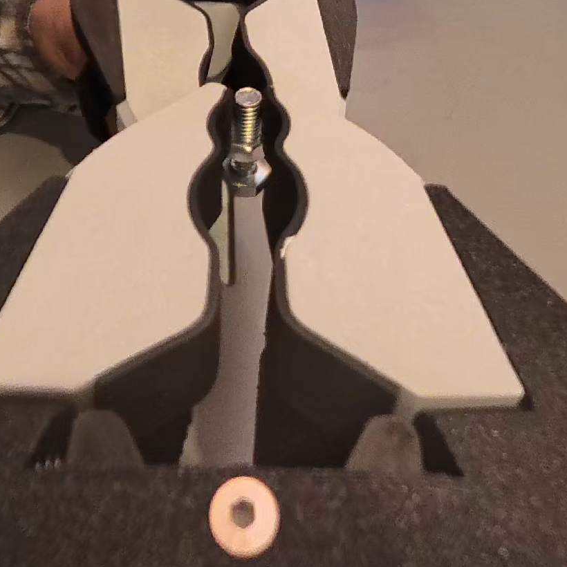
**Give the depth of the spot at pixel <538, 30> relative to the camera. Report lengths in centimetres. Digits only.**
41.5

**Work out which of the spot at pixel <408, 105> and the spot at pixel <190, 359> is closer to the camera.**
spot at pixel <190, 359>

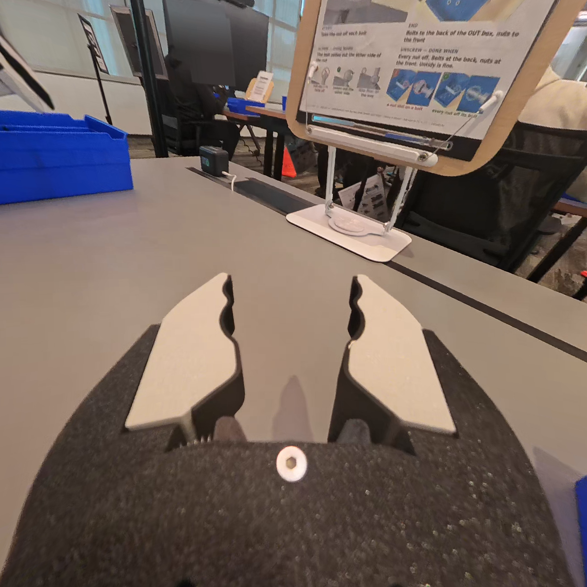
**Give the depth of the spot at pixel <262, 371> relative to the camera. Report lengths in centimetres. Digits only.**
22.3

**Work out which of the spot at pixel <306, 410> and the spot at pixel <364, 46> is closer to the camera.**
spot at pixel <306, 410>

